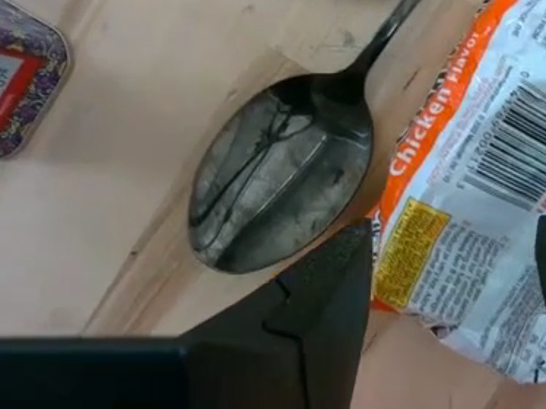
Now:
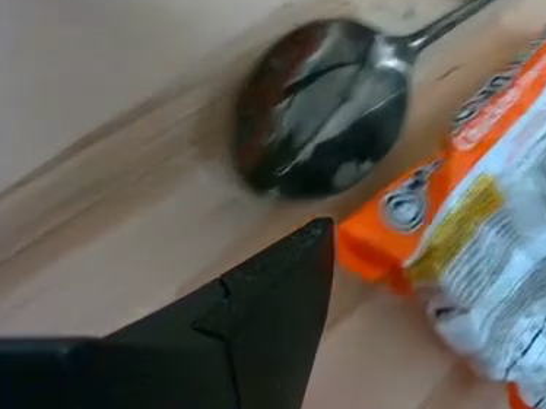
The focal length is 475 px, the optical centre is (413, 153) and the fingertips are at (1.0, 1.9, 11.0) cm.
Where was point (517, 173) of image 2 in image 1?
[449, 186]
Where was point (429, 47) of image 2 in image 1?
[376, 63]
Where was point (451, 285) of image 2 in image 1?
[424, 309]
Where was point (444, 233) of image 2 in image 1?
[387, 268]
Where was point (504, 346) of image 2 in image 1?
[524, 349]
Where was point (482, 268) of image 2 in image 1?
[454, 285]
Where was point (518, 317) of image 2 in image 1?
[536, 316]
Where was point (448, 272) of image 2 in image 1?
[414, 299]
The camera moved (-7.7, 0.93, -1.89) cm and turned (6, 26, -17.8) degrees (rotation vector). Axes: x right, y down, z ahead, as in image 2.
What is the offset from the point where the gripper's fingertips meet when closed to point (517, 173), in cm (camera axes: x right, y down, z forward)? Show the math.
Same point in image 1: (449, 186)
Lens distortion: small
Without the rotation = (449, 186) rotated by (-6, -26, 17.8) degrees = (205, 216)
Parallax in x = 205 - 517 = -312 px
Pixels from centre = 205 - 413 = -208 px
Depth = (focal length * move right - pixels from centre * move ahead) / parallax = (475 * (-7.7) - (-208) * (-1.89)) / (-312) = (-3657.5 - 393.12) / (-312) = -4050.62 / (-312) = 13.0 cm
Right of the camera = (x - centre x) * depth / focal length = (517 - 413) * 13.0 / 475 = 2.8 cm
Down from the camera = (y - centre y) * depth / focal length = (173 - 153) * 13.0 / 475 = 0.5 cm
From the fingertips = (right, down, depth) - fingertips = (2.8, 0.5, 13.0) - (1.0, 1.9, 11.0) = (1.8, -1.4, 2.0) cm
Is that point where the fingertips would close? no
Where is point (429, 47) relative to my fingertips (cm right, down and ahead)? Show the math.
Same point in image 1: (376, 63)
Lens distortion: small
Without the rotation = (376, 63) rotated by (-6, -26, 17.8) degrees = (168, 61)
Parallax in x = 168 - 429 = -261 px
Pixels from centre = 168 - 413 = -245 px
Depth = (focal length * move right - pixels from centre * move ahead) / parallax = (475 * (-7.7) - (-245) * (-1.89)) / (-261) = (-3657.5 - 463.05) / (-261) = -4120.55 / (-261) = 15.8 cm
Right of the camera = (x - centre x) * depth / focal length = (429 - 413) * 15.8 / 475 = 0.5 cm
Down from the camera = (y - centre y) * depth / focal length = (47 - 153) * 15.8 / 475 = -3.5 cm
From the fingertips = (right, down, depth) - fingertips = (0.5, -3.5, 15.8) - (1.0, 1.9, 11.0) = (-0.5, -5.4, 4.8) cm
Is that point where the fingertips would close? no
